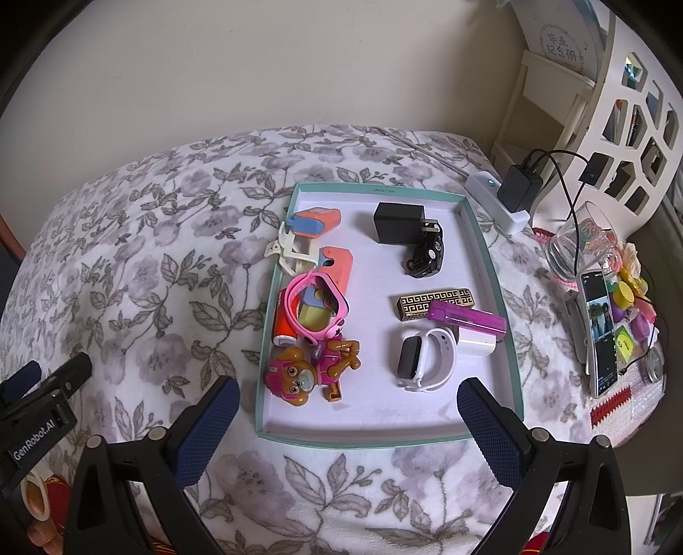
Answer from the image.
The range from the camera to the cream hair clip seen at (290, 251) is 23.6 centimeters.
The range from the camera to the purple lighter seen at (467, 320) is 21.4 centimeters.
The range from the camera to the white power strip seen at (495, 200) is 32.2 centimeters.
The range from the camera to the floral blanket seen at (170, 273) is 27.6 centimeters.
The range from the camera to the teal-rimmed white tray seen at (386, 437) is 20.0 centimeters.
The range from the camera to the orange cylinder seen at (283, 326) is 21.6 centimeters.
